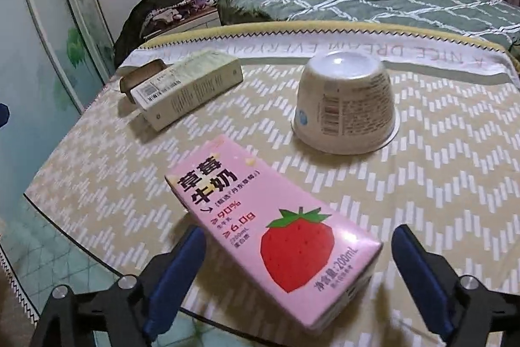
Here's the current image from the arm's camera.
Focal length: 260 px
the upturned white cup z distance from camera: 17.7 cm
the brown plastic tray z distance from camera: 31.6 cm
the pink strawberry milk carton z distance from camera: 11.2 cm
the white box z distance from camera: 24.9 cm
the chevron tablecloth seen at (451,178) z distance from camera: 16.7 cm
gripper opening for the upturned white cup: 7.7 cm
